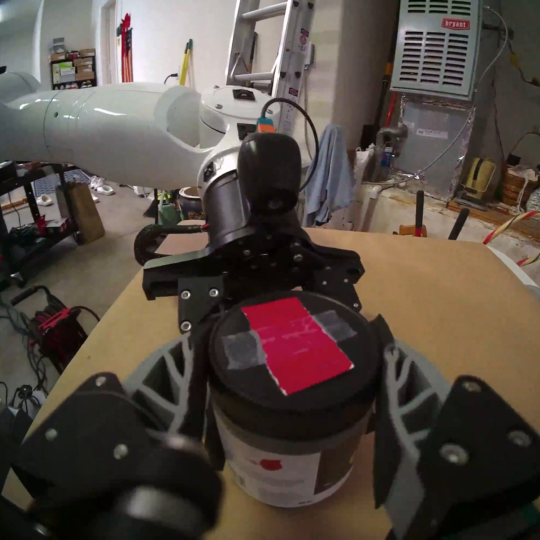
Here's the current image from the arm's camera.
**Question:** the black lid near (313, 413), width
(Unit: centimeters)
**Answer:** 5.9 centimeters

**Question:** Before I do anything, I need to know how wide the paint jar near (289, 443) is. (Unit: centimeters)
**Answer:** Looks like 5.7 centimeters.

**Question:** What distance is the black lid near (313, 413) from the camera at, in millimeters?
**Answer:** The black lid near (313, 413) sits about 75 millimeters away.

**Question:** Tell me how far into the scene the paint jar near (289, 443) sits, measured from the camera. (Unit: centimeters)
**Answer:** 8.1 centimeters or so.

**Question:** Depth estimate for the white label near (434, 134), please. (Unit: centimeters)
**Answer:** Somewhere near 117.2 centimeters.

